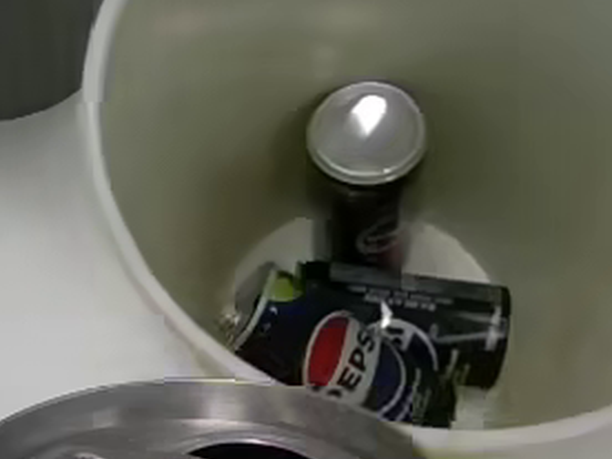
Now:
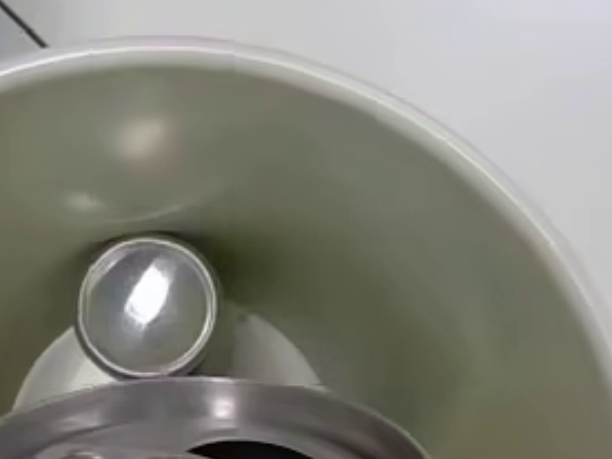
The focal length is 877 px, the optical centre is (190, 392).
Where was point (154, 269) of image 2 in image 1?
[373, 98]
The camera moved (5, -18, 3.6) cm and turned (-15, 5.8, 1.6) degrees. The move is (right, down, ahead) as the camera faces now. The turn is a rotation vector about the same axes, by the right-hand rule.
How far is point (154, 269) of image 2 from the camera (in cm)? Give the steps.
Match in image 1: (373, 98)
Lens distortion: small
Corrected for the turn = (373, 98) rotated by (15, -5.8, -1.6) degrees = (287, -186)
Shift in y = -186 - 269 = -455 px
Pixels from centre = -186 - 392 = -578 px
Depth = (focal length * move down - pixels from centre * move ahead) / shift = (877 * (-18) - (-578) * 3.6) / (-455) = (-15786 - (-2080.8)) / (-455) = -13705.2 / (-455) = 30.1 cm
